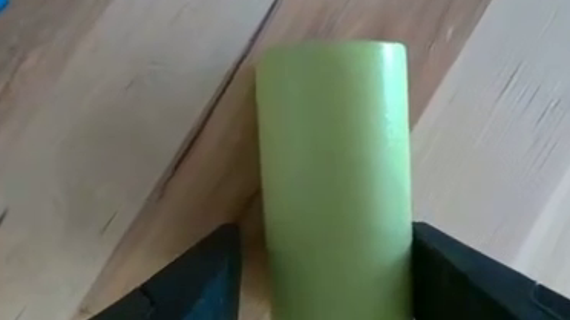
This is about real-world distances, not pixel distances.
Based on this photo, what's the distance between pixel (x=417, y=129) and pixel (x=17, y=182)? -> 8.8 centimetres
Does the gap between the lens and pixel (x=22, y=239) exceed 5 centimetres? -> yes
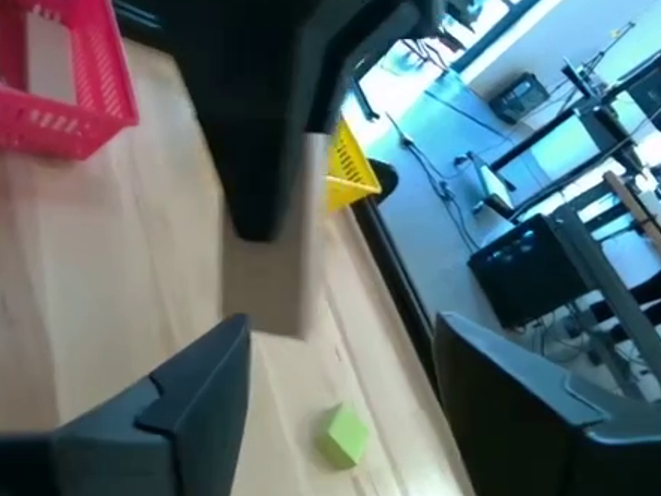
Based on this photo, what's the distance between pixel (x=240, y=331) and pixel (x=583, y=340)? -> 359.2 centimetres
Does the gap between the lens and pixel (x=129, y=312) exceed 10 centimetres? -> yes
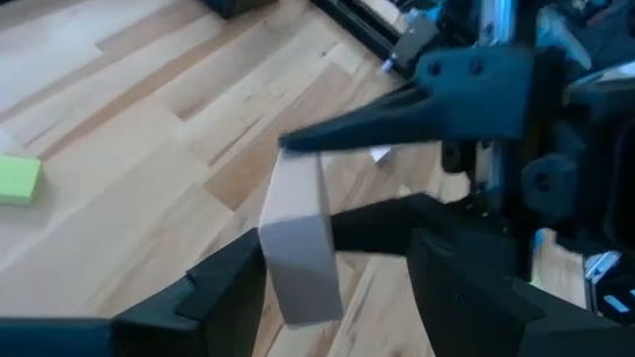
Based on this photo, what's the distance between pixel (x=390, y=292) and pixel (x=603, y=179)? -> 26.9 centimetres
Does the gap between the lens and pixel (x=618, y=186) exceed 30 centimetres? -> no
